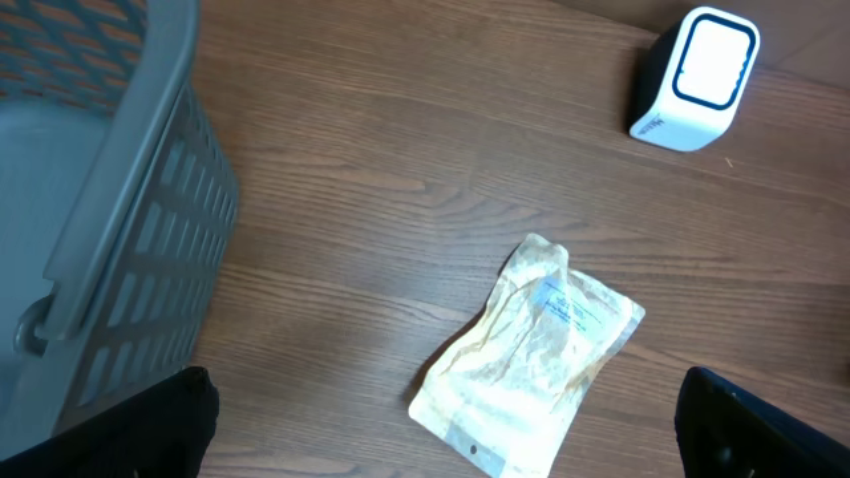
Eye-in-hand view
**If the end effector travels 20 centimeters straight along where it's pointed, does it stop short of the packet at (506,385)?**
Yes

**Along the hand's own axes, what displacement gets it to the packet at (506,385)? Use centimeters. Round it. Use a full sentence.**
It's 8 centimeters to the right, 24 centimeters down and 24 centimeters forward.

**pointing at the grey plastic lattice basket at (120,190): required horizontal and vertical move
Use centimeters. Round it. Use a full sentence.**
11 centimeters to the left and 2 centimeters up should do it.

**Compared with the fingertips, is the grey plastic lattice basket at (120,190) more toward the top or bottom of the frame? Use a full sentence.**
The grey plastic lattice basket at (120,190) is nearer the top of the frame than the fingertips.

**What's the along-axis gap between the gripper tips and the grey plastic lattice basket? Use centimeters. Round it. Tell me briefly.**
Something like 8 centimeters.

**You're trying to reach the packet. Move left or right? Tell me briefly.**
The answer is right.

